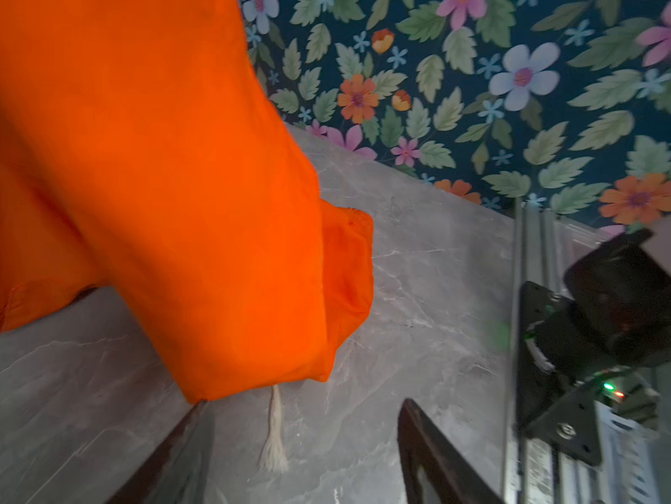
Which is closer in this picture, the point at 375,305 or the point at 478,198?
the point at 375,305

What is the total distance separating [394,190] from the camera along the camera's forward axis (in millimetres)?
527

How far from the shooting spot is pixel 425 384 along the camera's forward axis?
0.31 metres

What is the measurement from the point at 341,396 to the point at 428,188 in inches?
15.96

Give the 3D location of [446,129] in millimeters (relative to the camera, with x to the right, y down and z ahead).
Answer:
(210, -220, 570)

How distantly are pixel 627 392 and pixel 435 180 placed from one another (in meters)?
0.44

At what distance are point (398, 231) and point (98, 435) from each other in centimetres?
41.9

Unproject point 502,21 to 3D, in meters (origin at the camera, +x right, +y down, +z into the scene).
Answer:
(0.247, -0.324, 0.456)

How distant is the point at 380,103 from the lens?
0.59 metres

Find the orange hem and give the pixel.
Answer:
(129,183)

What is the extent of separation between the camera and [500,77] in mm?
495

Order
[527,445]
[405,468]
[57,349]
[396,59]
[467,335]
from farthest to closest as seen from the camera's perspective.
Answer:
1. [396,59]
2. [467,335]
3. [527,445]
4. [57,349]
5. [405,468]

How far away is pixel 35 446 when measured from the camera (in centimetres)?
19.7

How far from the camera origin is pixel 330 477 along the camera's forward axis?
23.5cm

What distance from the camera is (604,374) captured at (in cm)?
29.1

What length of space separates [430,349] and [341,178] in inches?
12.20

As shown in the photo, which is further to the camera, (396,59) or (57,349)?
(396,59)

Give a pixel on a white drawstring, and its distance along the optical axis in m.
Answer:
(275, 436), 0.243 m

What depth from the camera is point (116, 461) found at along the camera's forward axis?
205 mm
